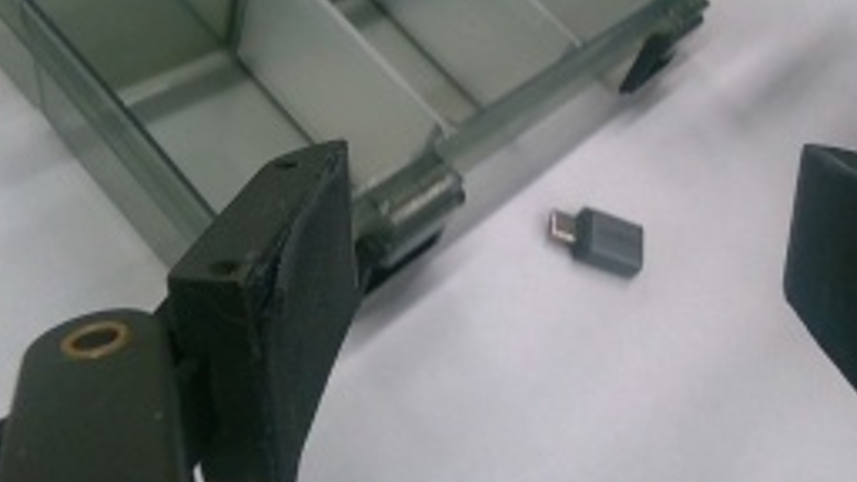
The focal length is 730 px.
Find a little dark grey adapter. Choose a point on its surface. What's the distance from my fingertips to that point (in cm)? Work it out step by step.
Where the fingertips would meet: pixel (564, 197), depth ~ 11.2 cm
Little dark grey adapter: pixel (600, 235), depth ~ 19.4 cm
Forward = object depth - fingertip depth = 19.4 - 11.2 = 8.2 cm
Right of the fingertips ~ 1.7 cm
Down from the fingertips ~ 1.2 cm
Straight-line distance = sqrt(forward**2 + right**2 + down**2) = sqrt(8.2**2 + 1.7**2 + 1.2**2) = 8.5 cm
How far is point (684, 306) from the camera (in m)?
0.203
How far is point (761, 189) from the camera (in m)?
0.243
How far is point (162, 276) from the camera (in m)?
0.152
